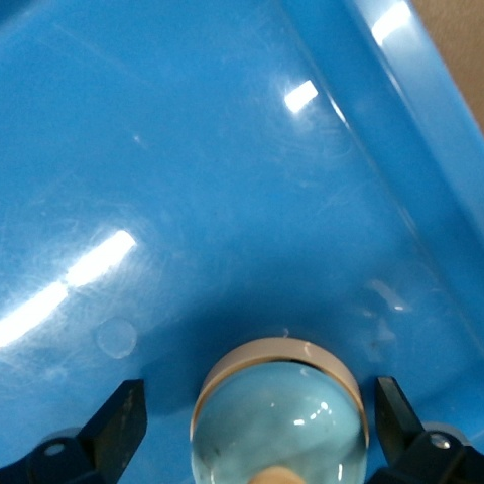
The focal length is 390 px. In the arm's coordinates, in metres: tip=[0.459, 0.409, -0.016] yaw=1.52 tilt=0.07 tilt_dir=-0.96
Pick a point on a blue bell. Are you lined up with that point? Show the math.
Blue bell: pixel (281, 425)
Going straight down, the gripper lands at: (259, 385)
Offset right in the picture ≈ 0.011 m
Offset up in the picture ≈ 0.011 m (measured parallel to the ground, though from here the point appears below the landing spot)
Picture right, in the arm's axes = (cos(yaw), sin(yaw)) = (cos(1.52), sin(1.52)) = (0.051, 0.999)
Picture up, in the arm's axes = (-sin(yaw), cos(yaw)) = (-0.999, 0.051)
Move = offset right · picture right + offset up · picture up = 0.011 · (0.051, 0.999) + 0.011 · (-0.999, 0.051) = (-0.010, 0.012) m
Target = tip + move = (0.459, 0.409) + (-0.010, 0.012) = (0.449, 0.421) m
Distance to move = √((-0.010)² + 0.012²) = 0.016 m
Lined up (within 0.02 m)? 0.016 < 0.02, so yes
